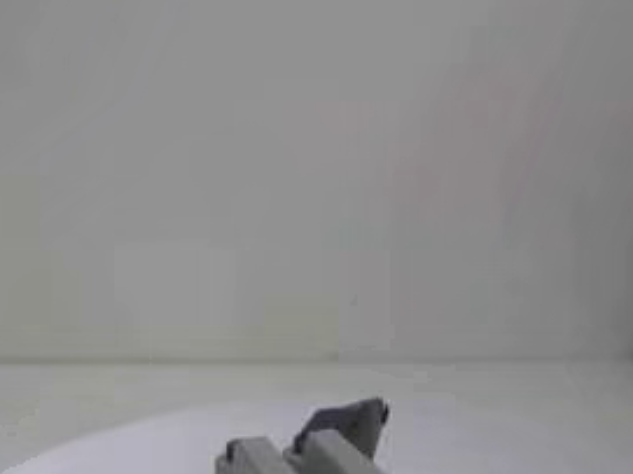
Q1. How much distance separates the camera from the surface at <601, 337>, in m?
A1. 0.662 m

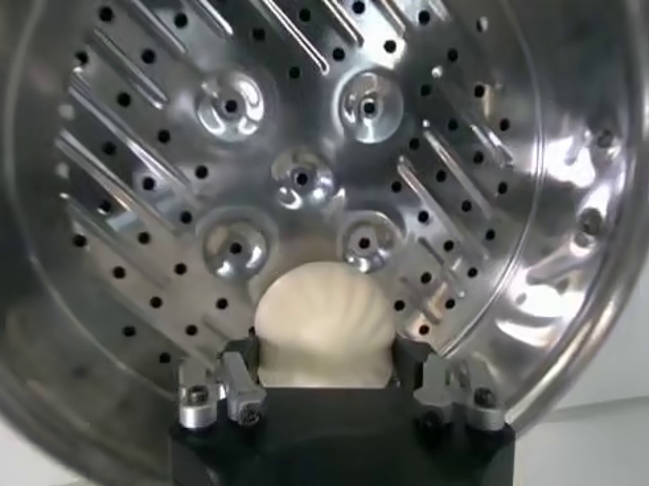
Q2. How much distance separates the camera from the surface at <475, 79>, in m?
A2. 0.232 m

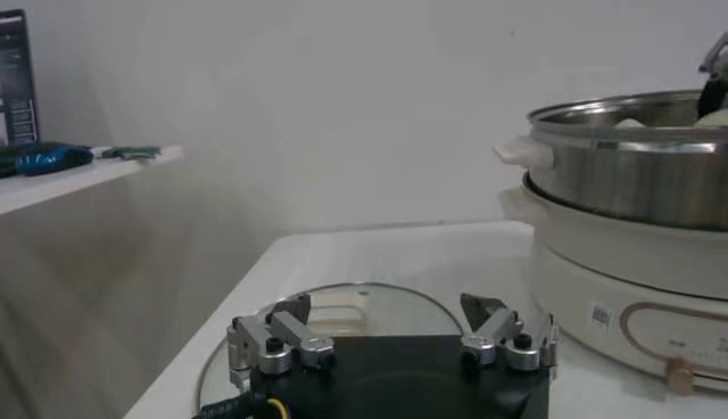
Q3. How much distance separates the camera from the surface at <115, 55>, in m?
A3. 0.699 m

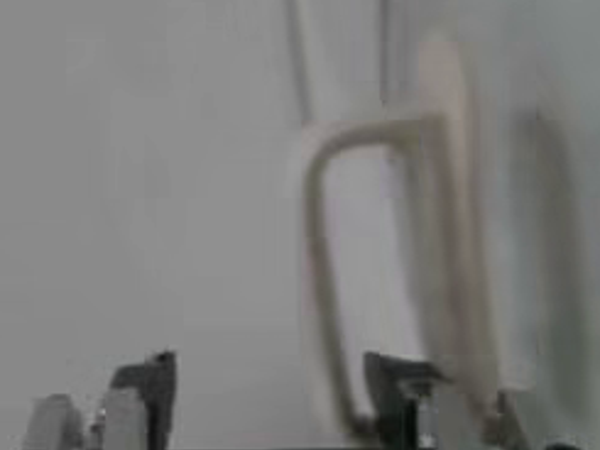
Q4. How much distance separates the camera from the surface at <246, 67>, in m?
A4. 0.552 m

